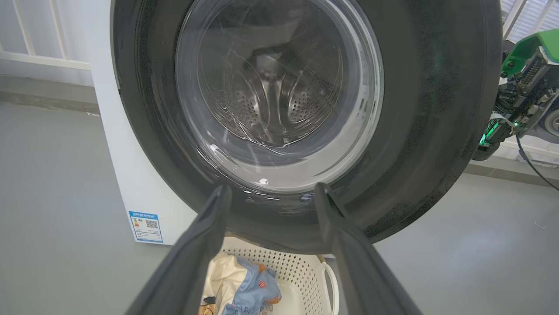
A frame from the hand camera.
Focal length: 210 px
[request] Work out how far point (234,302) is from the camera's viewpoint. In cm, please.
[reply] around 37.3 cm
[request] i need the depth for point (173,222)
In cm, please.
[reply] around 50.4 cm
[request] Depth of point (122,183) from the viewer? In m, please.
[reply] around 0.440 m
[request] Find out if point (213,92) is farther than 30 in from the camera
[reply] no
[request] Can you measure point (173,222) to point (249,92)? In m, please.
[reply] around 0.350 m
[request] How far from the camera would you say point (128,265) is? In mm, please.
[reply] around 503 mm
